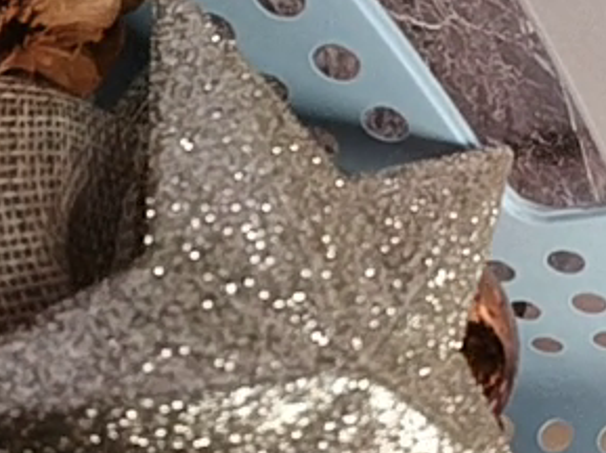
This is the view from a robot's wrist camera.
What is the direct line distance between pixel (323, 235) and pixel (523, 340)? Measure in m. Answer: About 0.095 m.
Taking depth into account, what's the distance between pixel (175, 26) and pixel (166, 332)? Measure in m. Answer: About 0.040 m.
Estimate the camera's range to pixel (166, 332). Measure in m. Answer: About 0.072 m.
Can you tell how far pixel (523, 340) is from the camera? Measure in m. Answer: About 0.162 m.
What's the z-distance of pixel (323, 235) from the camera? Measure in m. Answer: About 0.084 m.
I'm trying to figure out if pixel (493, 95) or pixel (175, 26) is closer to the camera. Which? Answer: Pixel (175, 26).
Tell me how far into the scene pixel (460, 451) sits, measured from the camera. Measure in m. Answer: About 0.081 m.
